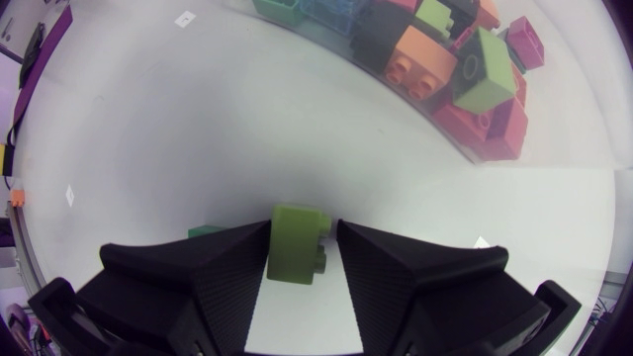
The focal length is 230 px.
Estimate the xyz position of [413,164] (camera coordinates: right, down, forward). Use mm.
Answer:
(60, -1, 118)

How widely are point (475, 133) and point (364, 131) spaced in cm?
6.2

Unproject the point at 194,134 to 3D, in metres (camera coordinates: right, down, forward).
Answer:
(-0.068, -0.019, 0.123)

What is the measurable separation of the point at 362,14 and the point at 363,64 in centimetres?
4.1

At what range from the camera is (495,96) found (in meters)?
0.06

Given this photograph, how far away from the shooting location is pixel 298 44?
0.420ft

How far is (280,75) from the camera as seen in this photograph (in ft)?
0.41

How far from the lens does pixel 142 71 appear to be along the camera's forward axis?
0.432 ft

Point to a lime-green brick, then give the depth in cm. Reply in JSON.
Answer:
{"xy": [295, 245], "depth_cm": 11.2}

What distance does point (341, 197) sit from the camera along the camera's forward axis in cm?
11.7

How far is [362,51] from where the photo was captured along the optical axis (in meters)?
0.10

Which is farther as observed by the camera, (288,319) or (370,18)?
(288,319)

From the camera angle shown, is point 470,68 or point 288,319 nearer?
point 470,68

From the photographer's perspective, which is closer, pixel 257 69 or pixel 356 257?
pixel 356 257

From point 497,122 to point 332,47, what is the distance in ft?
0.32

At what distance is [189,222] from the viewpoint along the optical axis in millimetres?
117

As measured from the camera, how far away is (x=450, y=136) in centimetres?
11.4

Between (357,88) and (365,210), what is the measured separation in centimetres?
6.9
